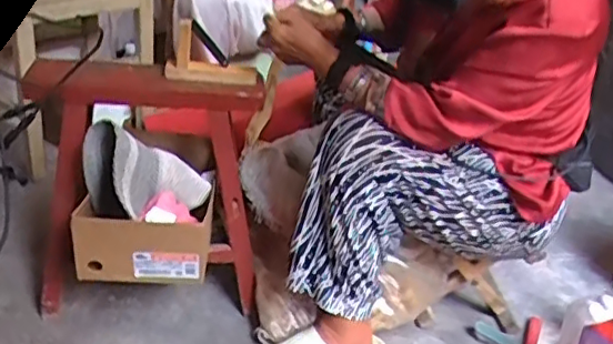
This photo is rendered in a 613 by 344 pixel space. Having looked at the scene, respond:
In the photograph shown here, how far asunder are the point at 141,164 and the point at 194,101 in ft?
0.518

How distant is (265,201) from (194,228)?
0.163 m

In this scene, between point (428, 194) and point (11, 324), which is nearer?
point (428, 194)

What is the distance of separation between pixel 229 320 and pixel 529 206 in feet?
1.942

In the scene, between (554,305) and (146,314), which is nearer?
(146,314)

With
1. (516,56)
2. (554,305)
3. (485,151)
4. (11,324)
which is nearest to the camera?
(516,56)

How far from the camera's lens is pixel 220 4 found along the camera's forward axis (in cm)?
168.1

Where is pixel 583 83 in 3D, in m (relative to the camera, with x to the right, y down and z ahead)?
(0.412, -0.131, 0.967)

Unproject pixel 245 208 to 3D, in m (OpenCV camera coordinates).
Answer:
(-0.112, 0.067, 1.206)

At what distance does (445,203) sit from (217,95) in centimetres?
43.2

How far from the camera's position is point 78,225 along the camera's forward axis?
1.041m

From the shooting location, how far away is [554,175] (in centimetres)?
107.0

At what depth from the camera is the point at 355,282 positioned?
1.061 m

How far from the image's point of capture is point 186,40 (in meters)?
1.099

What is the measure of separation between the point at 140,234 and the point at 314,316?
13.34 inches

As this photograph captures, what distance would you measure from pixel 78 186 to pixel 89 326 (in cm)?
26.6

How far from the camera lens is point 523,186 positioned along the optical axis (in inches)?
41.61

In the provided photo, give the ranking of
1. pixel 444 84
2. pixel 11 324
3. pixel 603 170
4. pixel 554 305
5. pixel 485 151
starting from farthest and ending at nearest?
pixel 603 170 → pixel 554 305 → pixel 11 324 → pixel 485 151 → pixel 444 84

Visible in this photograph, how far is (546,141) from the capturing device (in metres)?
1.061

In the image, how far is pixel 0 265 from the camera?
1274mm

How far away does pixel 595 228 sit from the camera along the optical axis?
1.665m

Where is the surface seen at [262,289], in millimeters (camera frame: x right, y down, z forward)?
(-82, 218, 1211)

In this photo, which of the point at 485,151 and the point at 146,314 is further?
the point at 146,314
